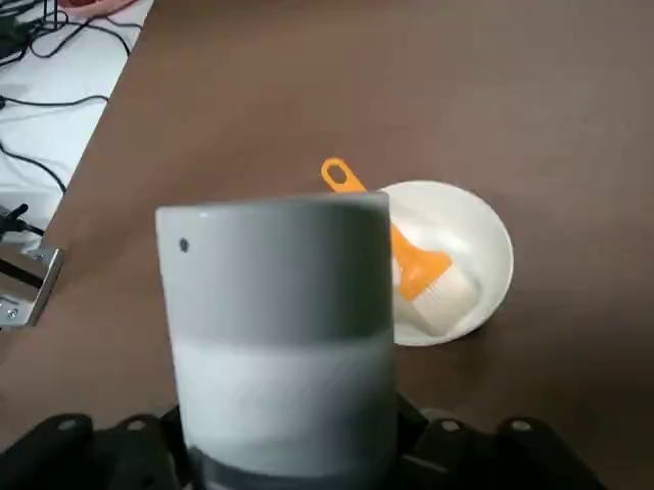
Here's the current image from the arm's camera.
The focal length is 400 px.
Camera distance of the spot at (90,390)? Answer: Approximately 32.1cm.
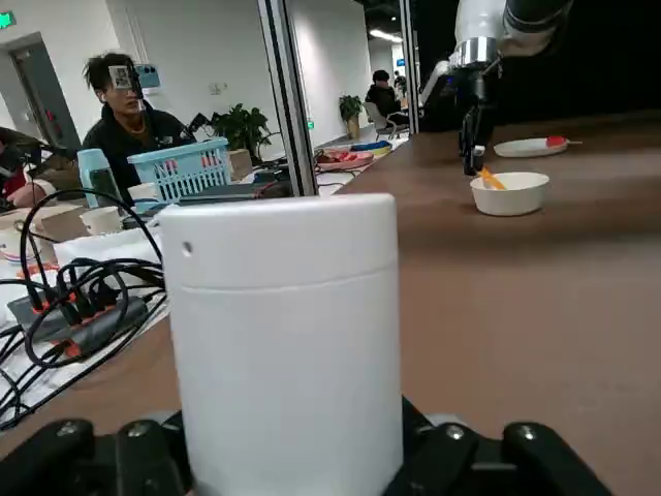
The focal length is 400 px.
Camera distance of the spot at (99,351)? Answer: Approximately 43.5cm.
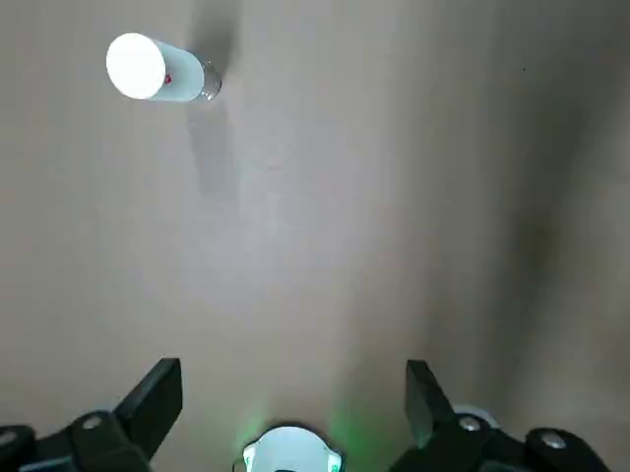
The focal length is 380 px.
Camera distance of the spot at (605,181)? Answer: Approximately 54.5cm.
